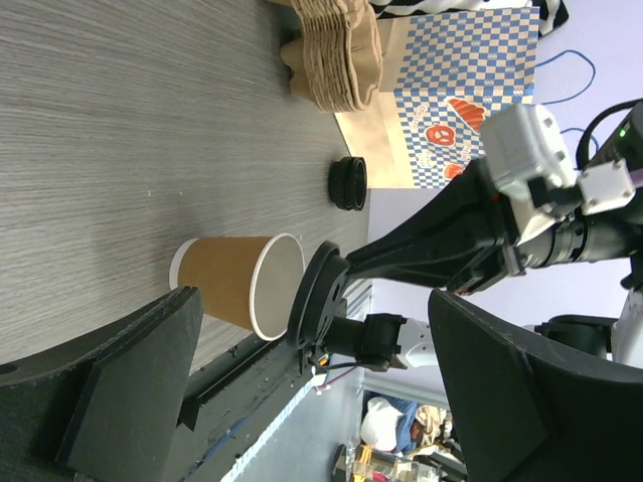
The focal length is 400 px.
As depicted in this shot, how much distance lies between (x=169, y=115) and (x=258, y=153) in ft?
0.446

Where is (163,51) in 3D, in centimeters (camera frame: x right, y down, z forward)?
(-12.0, -14.4, 29.9)

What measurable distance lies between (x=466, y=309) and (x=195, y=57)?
0.317 m

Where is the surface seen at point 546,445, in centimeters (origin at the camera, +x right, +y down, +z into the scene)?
(4.2, 3.8, 7.2)

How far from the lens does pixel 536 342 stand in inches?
3.49

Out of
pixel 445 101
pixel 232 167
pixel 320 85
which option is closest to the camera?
pixel 232 167

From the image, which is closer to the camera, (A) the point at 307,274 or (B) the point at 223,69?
(A) the point at 307,274

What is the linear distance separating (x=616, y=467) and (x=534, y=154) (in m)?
0.158

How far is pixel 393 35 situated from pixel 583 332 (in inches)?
18.96

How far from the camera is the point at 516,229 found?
239mm

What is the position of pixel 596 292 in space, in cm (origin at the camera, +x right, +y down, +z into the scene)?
(56.3, 10.5, 79.9)

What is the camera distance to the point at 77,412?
0.072m

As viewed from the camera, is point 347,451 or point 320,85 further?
point 347,451

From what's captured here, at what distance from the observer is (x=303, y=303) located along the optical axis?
277mm

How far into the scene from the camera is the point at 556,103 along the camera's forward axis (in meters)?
0.764

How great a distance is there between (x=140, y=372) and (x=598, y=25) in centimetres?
93.6

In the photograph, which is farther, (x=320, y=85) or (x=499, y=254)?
(x=320, y=85)

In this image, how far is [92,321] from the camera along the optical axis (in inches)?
10.59

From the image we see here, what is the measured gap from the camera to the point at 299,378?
61.1 centimetres

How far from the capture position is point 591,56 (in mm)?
730

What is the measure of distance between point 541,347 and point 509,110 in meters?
0.150

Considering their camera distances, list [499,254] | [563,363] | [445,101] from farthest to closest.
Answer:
[445,101], [499,254], [563,363]

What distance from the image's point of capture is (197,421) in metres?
0.387
